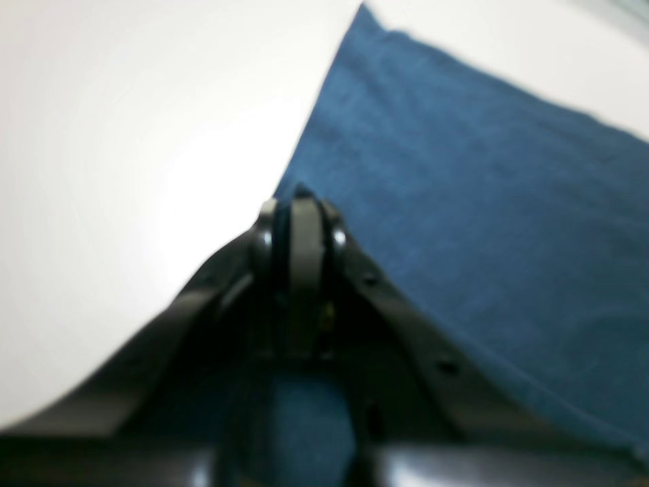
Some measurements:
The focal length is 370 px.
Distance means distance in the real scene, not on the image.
[request] How far would I have to move to get from the point at <426, 180> to the point at <426, 271> in a straight line? Round it.
[reply] Roughly 7cm.
[request] Between the cloth near <493, 224> and the point at <565, 384>, which is further from where the shot was taken?
[reply] The cloth near <493, 224> is farther.
[request] Please compute the straight-line distance between the point at <46, 289> and the cloth near <493, 224>. Round it.
[reply] Approximately 28cm.
